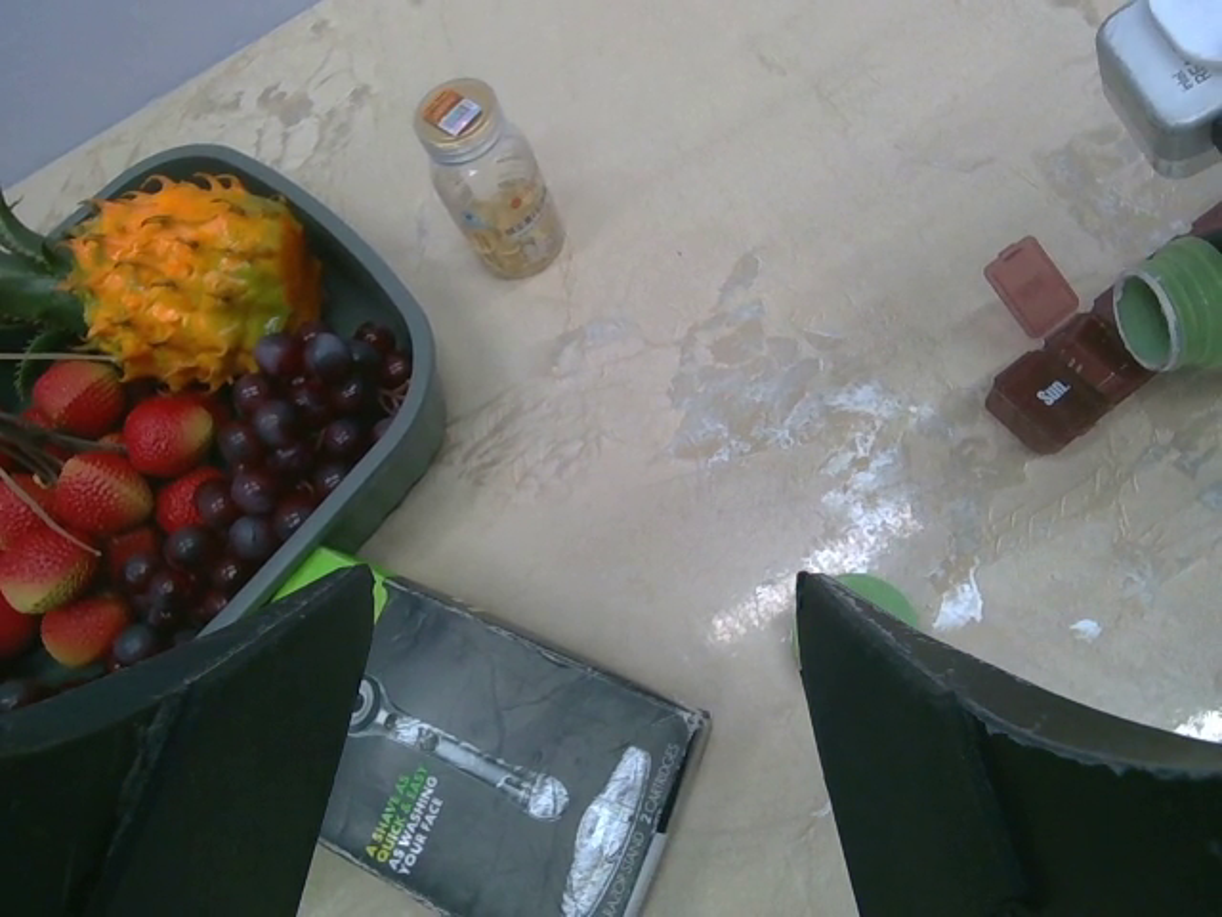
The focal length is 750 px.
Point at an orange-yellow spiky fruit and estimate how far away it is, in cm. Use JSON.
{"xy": [191, 277], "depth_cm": 32.7}
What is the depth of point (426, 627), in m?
0.29
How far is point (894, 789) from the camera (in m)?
0.10
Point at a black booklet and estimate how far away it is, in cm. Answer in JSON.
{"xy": [506, 765], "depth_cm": 26.9}
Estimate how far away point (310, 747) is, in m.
0.12
